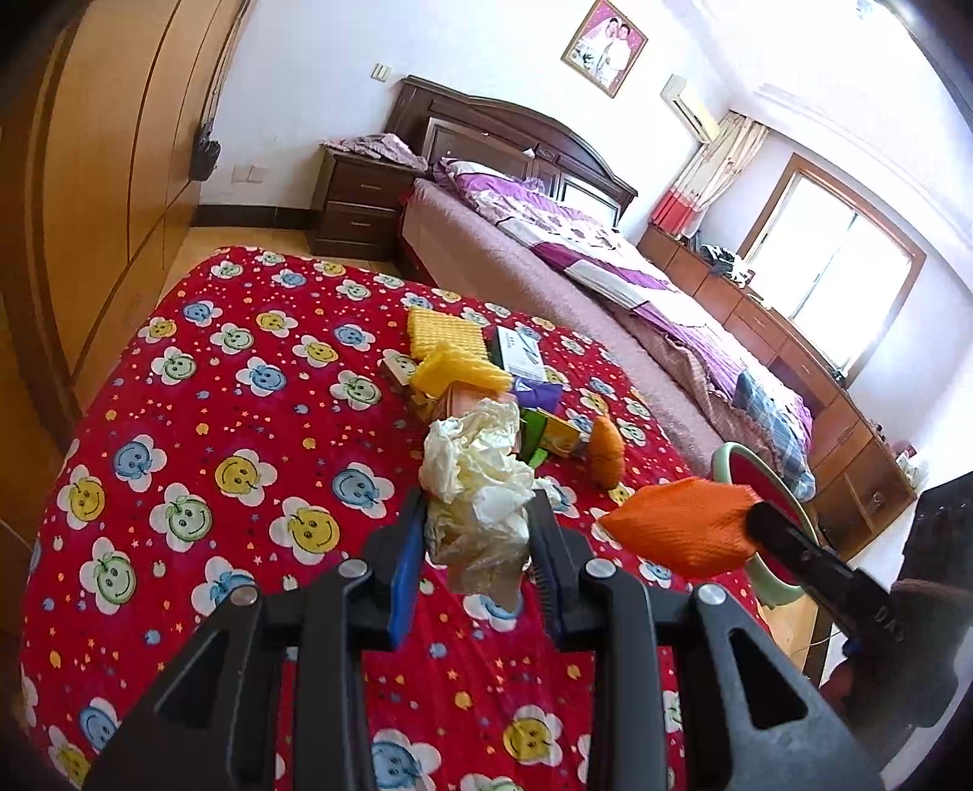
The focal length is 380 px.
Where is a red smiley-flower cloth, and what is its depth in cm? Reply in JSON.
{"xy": [244, 446], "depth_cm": 19.5}
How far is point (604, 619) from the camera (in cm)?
6.2
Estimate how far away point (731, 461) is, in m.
0.448
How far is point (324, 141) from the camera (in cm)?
141.4
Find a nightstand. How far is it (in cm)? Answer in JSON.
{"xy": [356, 207], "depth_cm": 148.7}
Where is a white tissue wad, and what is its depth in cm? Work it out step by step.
Location: (478, 484)
Edge pixels: (430, 499), (524, 507)
Size in the image = √((524 - 430)² + (507 - 499)²) = 94 px
True size ≈ 2.7 cm
Distance = focal length × true size / size in the image = 380 × 2.7 / 94 = 10.9 cm
